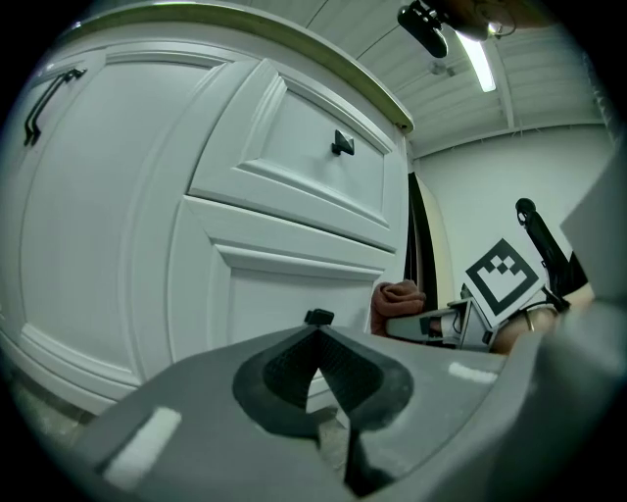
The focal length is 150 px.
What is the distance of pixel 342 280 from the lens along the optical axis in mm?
183

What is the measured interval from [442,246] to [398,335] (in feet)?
7.175

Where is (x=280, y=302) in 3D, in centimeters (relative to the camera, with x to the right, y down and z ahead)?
(-3.4, 5.2, 14.2)

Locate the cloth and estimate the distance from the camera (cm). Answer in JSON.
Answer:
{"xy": [398, 296], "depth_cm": 16.7}

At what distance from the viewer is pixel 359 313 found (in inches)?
7.99

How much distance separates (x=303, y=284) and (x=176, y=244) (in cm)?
12.2

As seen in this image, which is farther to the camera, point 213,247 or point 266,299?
point 266,299

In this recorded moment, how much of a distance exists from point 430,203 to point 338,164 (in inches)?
89.67

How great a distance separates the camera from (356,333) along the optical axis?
0.092 m

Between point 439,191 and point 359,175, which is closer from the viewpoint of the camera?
point 359,175

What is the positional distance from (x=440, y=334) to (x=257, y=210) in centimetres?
22.4

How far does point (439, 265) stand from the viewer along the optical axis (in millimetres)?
1422

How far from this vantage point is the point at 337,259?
171 mm

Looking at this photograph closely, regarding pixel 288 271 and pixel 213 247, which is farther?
pixel 288 271

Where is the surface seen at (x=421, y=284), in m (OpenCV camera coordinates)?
(1.234, 0.392, 1.450)

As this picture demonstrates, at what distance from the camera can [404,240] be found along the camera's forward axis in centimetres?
26.1

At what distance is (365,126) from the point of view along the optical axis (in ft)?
0.650

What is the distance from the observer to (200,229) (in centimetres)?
9.9
